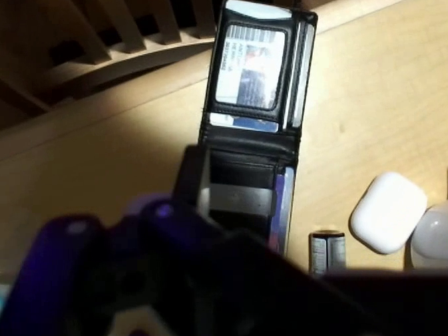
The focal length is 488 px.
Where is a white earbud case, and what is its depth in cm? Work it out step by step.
Location: (389, 212)
Edge pixels: (367, 247), (409, 179)
Apparent span = sqrt((409 - 367)^2 + (247 - 179)^2) = 80 px
Actual span ≈ 6.3 cm
Depth = focal length * actual span / apparent span = 488 * 6.3 / 80 = 38.4 cm
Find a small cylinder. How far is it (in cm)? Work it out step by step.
Location: (327, 251)
Edge pixels: (308, 253), (345, 253)
Apparent span = 345 - 308 = 37 px
Actual span ≈ 2.9 cm
Depth = focal length * actual span / apparent span = 488 * 2.9 / 37 = 38.2 cm
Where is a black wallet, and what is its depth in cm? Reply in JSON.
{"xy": [250, 138], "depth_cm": 38.6}
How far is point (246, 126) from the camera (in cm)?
39.1
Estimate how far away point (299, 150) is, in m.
0.403
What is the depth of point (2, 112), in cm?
116.7
